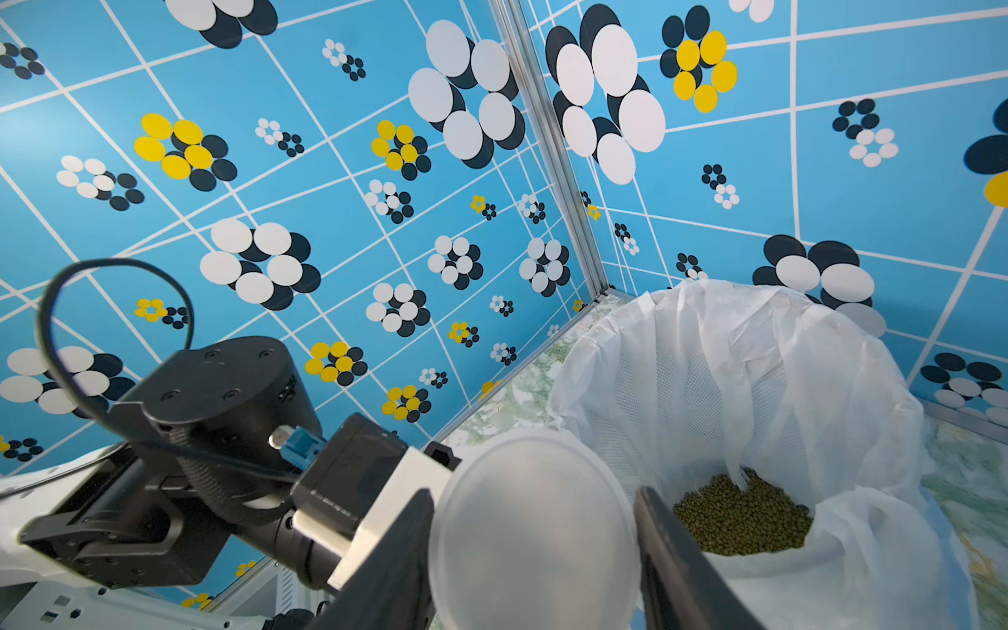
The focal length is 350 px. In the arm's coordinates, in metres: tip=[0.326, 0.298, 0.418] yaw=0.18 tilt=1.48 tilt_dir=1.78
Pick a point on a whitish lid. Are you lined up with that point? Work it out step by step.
Whitish lid: pixel (531, 544)
Spot straight below the gripper: (525, 508)
Offset right in the image ~ 0.002 m
Offset up in the image ~ -0.010 m
Image right, in the arm's axes = (cos(yaw), sin(yaw)) = (cos(0.18), sin(0.18)) = (0.984, 0.179)
Image up, in the arm's axes = (-sin(yaw), cos(yaw)) = (-0.179, 0.984)
Move = offset right * image right + offset up * image up = 0.002 * (0.984, 0.179) + (-0.010) * (-0.179, 0.984) = (0.004, -0.009) m
New position = tip + move = (0.326, 0.298) + (0.004, -0.009) = (0.330, 0.289) m
Length of the move = sqrt(0.004**2 + (-0.009)**2) = 0.010 m
Lined up (within 0.02 m)? 0.010 < 0.02, so yes
